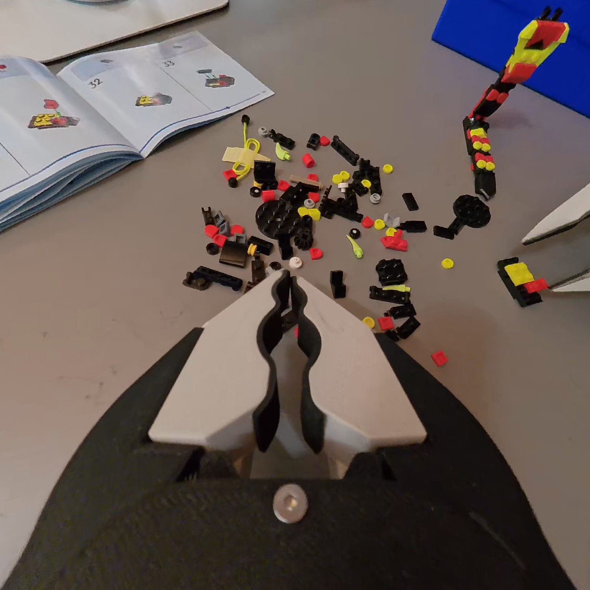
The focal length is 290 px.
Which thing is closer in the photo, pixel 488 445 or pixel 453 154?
pixel 488 445

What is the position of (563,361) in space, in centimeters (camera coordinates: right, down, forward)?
(18.8, 4.7, 20.3)

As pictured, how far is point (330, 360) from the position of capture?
84mm

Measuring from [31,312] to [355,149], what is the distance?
25.5cm

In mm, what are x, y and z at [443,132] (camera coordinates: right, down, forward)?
(144, -157, 287)

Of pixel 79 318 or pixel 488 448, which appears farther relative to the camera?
pixel 79 318

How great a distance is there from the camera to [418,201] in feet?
0.796

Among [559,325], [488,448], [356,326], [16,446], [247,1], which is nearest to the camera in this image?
[488,448]

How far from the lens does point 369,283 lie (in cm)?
20.2

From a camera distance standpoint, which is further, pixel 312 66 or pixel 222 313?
pixel 312 66

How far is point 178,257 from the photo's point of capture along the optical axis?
7.26 inches

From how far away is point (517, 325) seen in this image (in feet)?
0.683

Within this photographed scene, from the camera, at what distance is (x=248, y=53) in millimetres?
283

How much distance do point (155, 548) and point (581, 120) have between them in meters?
0.520

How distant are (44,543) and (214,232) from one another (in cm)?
16.6

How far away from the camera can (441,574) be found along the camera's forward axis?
0.041 m

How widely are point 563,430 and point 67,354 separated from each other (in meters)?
0.294

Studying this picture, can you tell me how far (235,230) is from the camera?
196 mm

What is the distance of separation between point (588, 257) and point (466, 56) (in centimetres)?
27.5

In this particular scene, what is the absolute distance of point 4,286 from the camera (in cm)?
15.8

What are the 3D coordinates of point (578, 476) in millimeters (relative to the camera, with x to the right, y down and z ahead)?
(169, 108, 170)

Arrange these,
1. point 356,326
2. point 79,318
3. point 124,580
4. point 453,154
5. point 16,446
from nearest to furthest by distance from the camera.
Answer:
point 124,580 < point 356,326 < point 16,446 < point 79,318 < point 453,154

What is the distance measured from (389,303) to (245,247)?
103 mm
